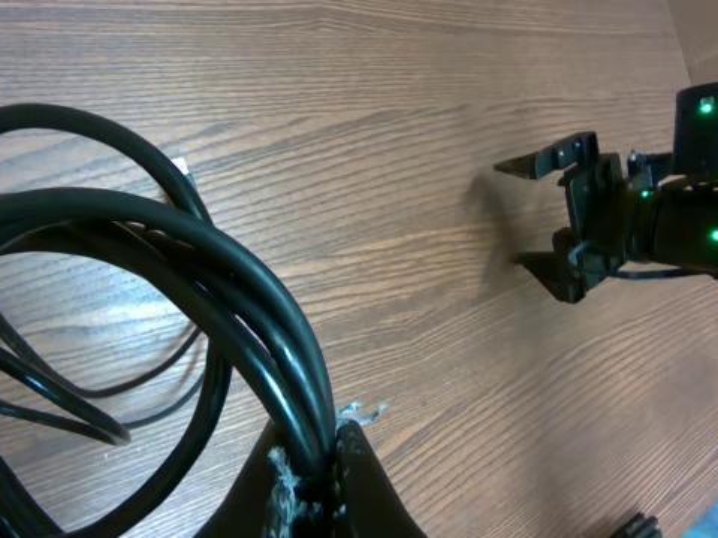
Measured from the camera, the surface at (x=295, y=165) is 403 mm away.
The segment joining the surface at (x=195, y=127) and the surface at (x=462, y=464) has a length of 372 mm.
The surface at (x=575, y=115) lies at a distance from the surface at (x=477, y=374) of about 358 mm.
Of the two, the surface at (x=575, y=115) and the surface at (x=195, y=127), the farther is the surface at (x=575, y=115).
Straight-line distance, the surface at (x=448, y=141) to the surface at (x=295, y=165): 177 mm.
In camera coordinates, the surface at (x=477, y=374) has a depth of 476 mm.
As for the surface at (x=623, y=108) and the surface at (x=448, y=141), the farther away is the surface at (x=623, y=108).
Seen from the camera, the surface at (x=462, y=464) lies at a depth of 452 mm.
